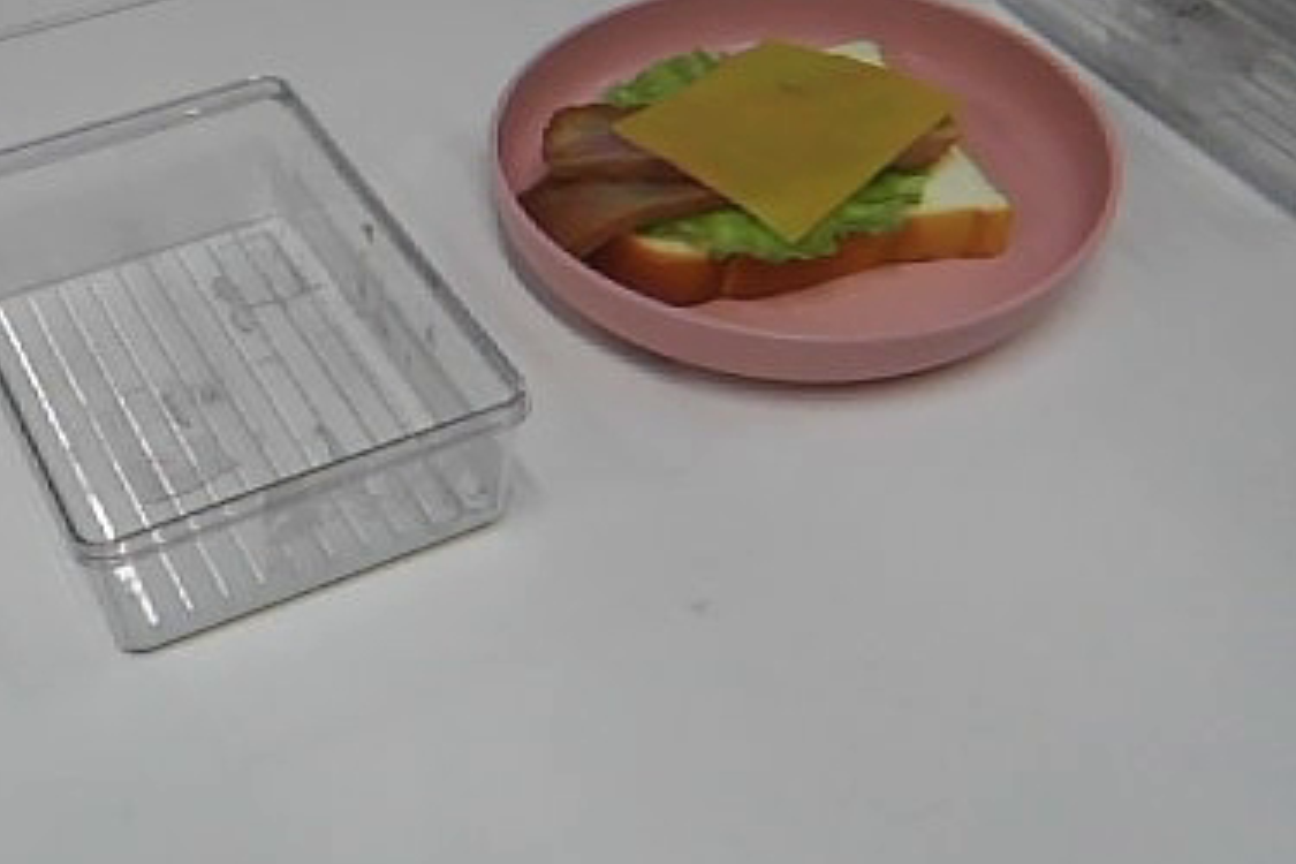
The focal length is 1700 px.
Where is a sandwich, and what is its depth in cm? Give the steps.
Location: (772, 167)
Endpoints: (528, 211), (960, 131)
Size in pixels = √((960 - 528)² + (211 - 131)²) = 439 px
Actual size ≈ 14.7 cm
Distance from the camera = focal length · actual size / size in pixels = 1700 · 14.7 / 439 = 56.9 cm
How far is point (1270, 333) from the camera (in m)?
0.550
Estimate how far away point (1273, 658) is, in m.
0.461
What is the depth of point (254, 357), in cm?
56.1
